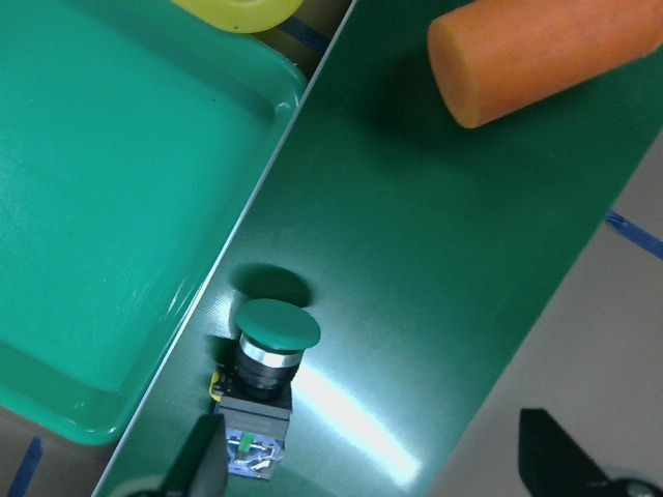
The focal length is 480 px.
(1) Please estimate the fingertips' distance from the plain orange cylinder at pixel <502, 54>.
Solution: 13.5 centimetres
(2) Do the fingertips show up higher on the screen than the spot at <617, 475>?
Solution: yes
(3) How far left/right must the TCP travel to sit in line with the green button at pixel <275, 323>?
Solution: left 3.8 centimetres
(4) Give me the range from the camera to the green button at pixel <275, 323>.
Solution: 21.4 centimetres
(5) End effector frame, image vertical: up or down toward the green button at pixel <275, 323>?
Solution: up
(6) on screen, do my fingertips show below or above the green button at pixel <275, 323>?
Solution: below
